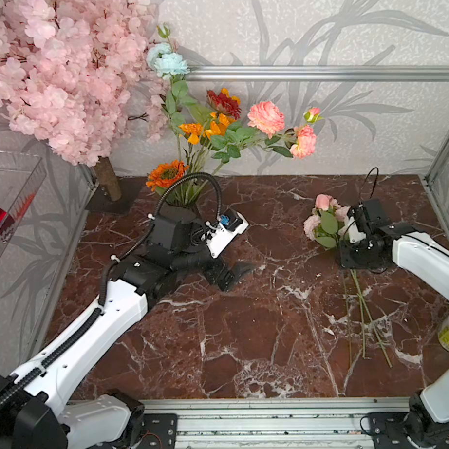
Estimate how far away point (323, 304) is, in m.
0.94
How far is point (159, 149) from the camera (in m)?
1.19
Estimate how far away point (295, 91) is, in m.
1.03
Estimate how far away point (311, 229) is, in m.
1.04
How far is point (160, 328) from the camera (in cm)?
90.0
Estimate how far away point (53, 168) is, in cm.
106.4
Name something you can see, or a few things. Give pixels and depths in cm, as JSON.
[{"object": "pink cherry blossom tree", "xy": [83, 86], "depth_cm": 80.9}]
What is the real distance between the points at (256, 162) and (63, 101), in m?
0.67
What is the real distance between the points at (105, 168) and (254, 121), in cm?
55.7
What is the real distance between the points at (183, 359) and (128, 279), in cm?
39.7
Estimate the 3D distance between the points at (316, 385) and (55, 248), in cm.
82.4
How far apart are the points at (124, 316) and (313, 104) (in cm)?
81.7
